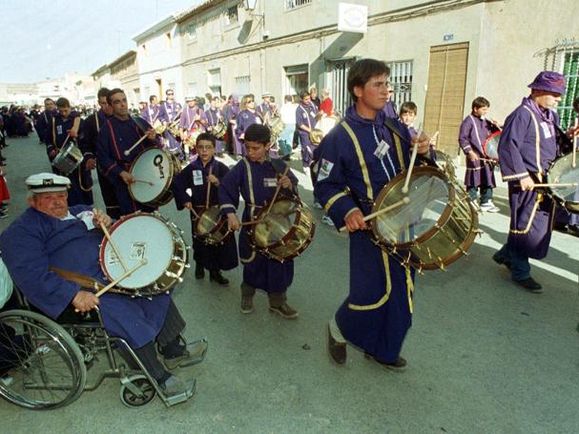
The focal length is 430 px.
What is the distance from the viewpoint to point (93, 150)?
547 cm

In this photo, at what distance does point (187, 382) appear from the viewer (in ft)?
9.15

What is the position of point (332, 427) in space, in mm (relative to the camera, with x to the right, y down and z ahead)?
(245, 1204, 2470)

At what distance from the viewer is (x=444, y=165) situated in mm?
2575

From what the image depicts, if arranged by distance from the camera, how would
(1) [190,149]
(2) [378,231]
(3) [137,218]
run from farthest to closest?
(1) [190,149] → (3) [137,218] → (2) [378,231]

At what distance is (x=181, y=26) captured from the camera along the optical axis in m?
27.2

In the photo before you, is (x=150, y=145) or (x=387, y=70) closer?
(x=387, y=70)

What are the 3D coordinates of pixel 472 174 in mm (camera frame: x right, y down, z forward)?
(2943, -690, 6928)

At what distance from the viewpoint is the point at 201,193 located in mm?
4408

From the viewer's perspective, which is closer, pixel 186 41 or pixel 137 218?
pixel 137 218

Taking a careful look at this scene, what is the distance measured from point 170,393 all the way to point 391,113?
514 centimetres

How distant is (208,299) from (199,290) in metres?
0.26

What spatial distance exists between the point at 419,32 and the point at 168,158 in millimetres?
8569

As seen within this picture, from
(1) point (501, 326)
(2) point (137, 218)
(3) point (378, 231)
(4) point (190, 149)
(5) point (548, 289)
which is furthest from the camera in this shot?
(4) point (190, 149)

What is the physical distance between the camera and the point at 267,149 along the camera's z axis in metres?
3.77

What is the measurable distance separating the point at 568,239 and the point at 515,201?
2019mm

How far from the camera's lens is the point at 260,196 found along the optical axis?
368 cm

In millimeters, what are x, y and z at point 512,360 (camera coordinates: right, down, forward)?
(1582, 1014, 3053)

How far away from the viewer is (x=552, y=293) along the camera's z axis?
160 inches

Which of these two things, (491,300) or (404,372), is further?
(491,300)

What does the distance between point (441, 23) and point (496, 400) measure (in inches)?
380

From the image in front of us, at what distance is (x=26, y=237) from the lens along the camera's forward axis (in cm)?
248

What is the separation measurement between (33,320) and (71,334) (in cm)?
25
